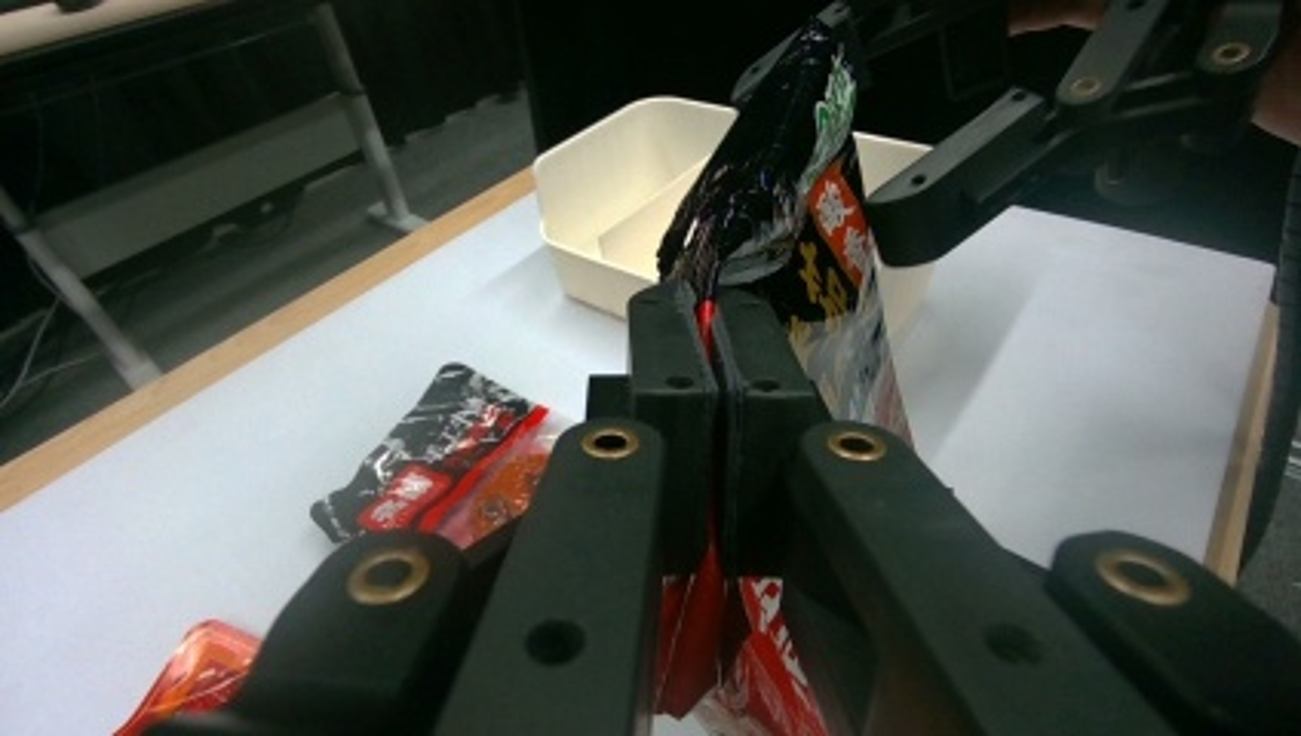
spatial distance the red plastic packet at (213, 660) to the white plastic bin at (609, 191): 13.9 inches
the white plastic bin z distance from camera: 18.6 inches
